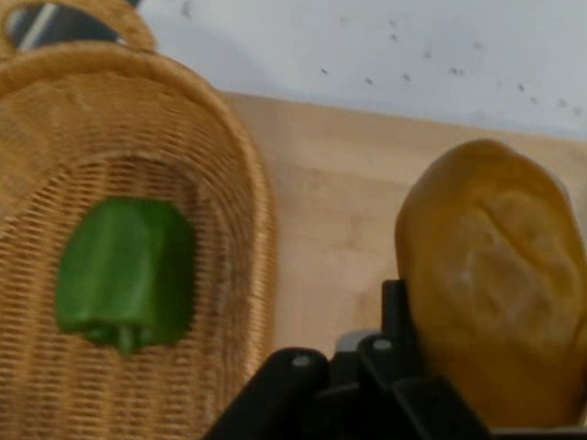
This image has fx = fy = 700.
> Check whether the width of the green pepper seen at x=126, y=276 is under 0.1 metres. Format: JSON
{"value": true}
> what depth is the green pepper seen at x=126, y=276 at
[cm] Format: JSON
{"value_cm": 37.5}
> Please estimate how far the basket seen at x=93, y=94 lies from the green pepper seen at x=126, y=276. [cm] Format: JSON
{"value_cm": 14.0}
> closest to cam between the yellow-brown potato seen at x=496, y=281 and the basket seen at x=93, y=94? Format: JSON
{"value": "yellow-brown potato"}
